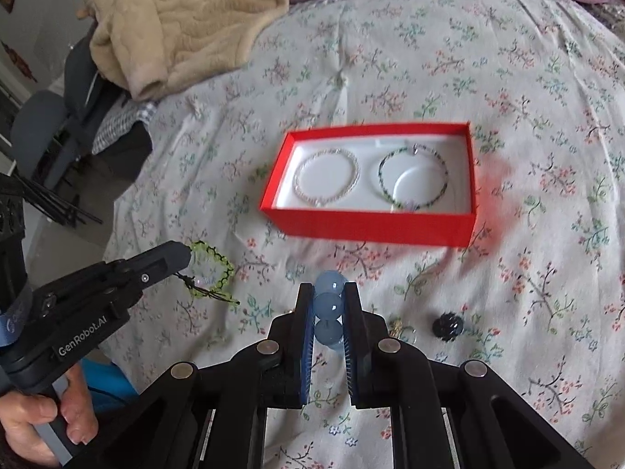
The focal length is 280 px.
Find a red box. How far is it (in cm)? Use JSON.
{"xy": [451, 230], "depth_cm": 20.0}
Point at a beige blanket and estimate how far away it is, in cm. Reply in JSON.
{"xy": [168, 43], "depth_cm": 57.2}
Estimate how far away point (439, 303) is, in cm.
21.0
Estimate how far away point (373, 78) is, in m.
0.351
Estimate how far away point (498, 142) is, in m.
0.248
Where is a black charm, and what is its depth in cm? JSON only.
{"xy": [448, 325], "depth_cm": 18.6}
